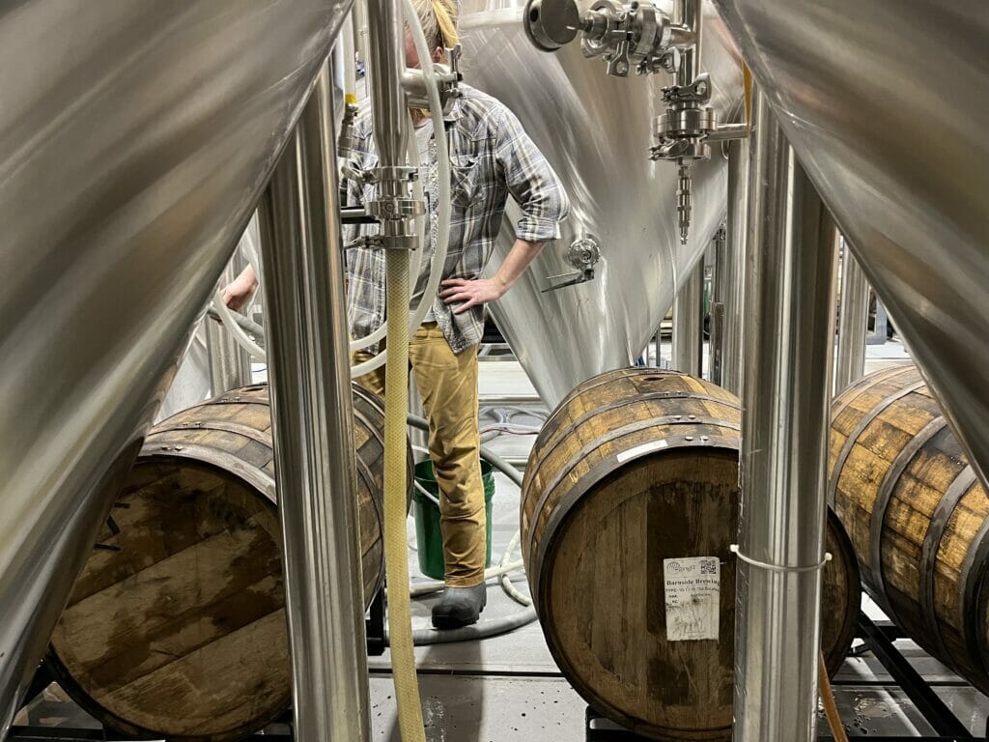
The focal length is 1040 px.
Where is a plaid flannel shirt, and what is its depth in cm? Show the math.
Position in the image: (472, 209)
Edges: (354, 337), (522, 129)
Size in pixels = sqrt((522 - 354)^2 + (337 - 129)^2) = 267 px
Physical size ≈ 71.2 cm
Distance from the camera = focal length * physical size / size in pixels = 1040 * 71.2 / 267 = 277.3 cm
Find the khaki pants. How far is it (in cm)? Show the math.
Position in the image: (449, 445)
Edges: (427, 323), (475, 584)
Size in pixels = sqrt((475 - 427)^2 + (584 - 323)^2) = 265 px
Physical size ≈ 72.4 cm
Distance from the camera = focal length * physical size / size in pixels = 1040 * 72.4 / 265 = 284.1 cm
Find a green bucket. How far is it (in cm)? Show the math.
Position in the image: (433, 519)
Edges: (426, 575), (481, 459)
Size in pixels = sqrt((481 - 426)^2 + (575 - 459)^2) = 128 px
Physical size ≈ 38.1 cm
Distance from the camera = focal length * physical size / size in pixels = 1040 * 38.1 / 128 = 309.6 cm
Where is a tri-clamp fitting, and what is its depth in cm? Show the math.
Position in the image: (389, 207)
Edges: (382, 167), (399, 249)
Size in pixels = sqrt((399 - 382)^2 + (249 - 167)^2) = 84 px
Physical size ≈ 12.1 cm
Distance from the camera = focal length * physical size / size in pixels = 1040 * 12.1 / 84 = 149.8 cm
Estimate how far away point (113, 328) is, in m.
0.977
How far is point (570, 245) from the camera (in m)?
2.892
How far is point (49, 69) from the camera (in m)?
0.946
